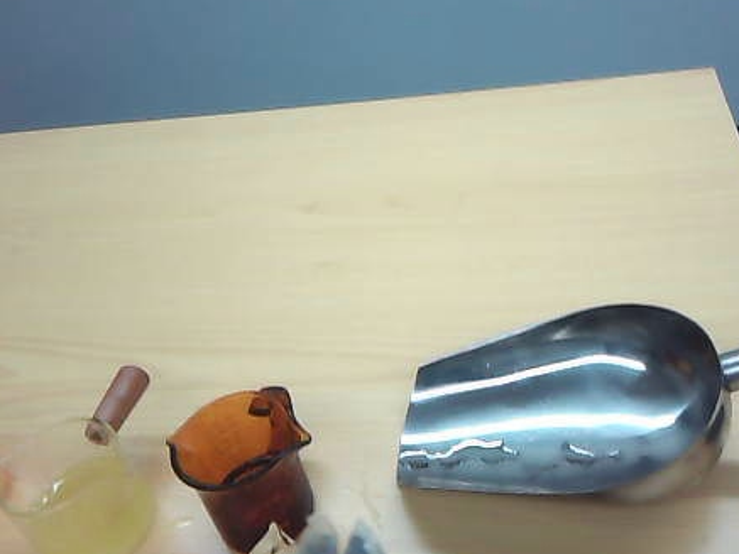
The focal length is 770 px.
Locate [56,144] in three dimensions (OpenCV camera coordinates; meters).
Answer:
(-0.333, -0.142, 0.842)

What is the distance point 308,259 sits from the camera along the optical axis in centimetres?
58.0

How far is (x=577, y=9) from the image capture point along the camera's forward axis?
1691 mm

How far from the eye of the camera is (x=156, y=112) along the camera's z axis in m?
2.040

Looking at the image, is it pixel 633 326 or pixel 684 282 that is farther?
pixel 684 282

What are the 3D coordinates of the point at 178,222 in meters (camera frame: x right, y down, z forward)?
(-0.161, -0.047, 0.662)

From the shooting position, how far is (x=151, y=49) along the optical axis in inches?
75.35

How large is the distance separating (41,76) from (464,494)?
1978mm

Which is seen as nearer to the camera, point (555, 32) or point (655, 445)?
point (655, 445)

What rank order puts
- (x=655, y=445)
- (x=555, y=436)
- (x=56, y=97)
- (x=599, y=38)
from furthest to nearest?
1. (x=56, y=97)
2. (x=599, y=38)
3. (x=555, y=436)
4. (x=655, y=445)

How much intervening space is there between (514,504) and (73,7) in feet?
6.073

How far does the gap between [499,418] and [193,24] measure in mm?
1661

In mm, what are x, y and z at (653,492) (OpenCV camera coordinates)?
(128, 97, 345)

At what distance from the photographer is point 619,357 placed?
0.405m

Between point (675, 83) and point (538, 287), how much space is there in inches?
12.17

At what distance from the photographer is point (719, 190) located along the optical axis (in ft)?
1.792

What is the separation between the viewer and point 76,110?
2.089 meters

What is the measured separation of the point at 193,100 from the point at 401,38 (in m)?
0.574

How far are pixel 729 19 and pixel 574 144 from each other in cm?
130.0

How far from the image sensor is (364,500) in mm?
402

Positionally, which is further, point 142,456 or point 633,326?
point 142,456

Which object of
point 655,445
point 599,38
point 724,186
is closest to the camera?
point 655,445

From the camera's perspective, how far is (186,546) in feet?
1.321
